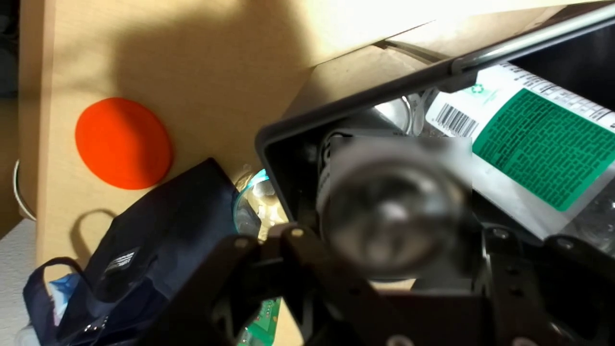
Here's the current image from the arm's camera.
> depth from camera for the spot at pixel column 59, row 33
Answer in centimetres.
Looks like 50.7 centimetres.
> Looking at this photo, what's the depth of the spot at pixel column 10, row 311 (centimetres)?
Maybe 67.6 centimetres.
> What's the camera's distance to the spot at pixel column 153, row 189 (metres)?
0.598 metres.
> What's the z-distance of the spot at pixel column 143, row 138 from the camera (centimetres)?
I'd estimate 56.1 centimetres.
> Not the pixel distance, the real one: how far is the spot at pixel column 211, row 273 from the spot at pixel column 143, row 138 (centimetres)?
Around 52.3 centimetres.
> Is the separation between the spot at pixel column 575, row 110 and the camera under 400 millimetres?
Yes
